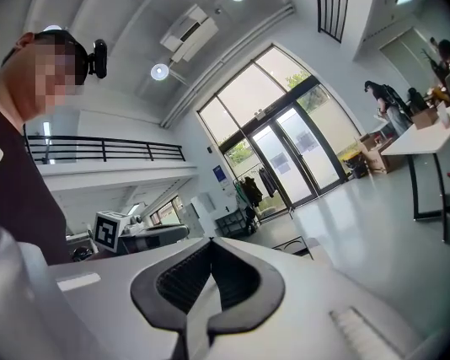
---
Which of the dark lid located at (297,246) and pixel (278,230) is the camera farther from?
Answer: Pixel (278,230).
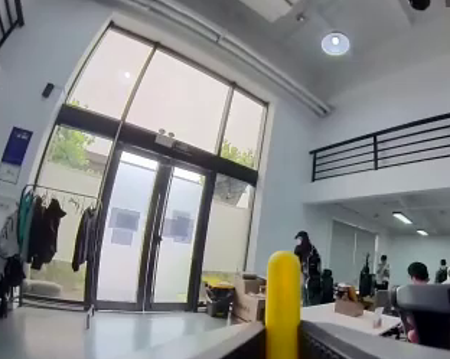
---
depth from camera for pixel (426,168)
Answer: Roughly 2.51 m.
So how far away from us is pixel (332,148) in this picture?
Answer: Roughly 4.48 m.
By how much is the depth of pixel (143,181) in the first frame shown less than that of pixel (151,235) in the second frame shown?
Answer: 0.66 m.
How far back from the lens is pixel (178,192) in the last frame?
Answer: Roughly 3.62 m.
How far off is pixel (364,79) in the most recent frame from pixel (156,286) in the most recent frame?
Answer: Roughly 5.84 m.
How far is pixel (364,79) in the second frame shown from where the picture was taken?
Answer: Roughly 4.17 m.
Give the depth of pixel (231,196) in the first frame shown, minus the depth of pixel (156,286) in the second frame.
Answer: 0.58 m.
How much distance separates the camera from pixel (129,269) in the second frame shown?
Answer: Roughly 3.02 m.
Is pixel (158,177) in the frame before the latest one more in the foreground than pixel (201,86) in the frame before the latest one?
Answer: Yes.
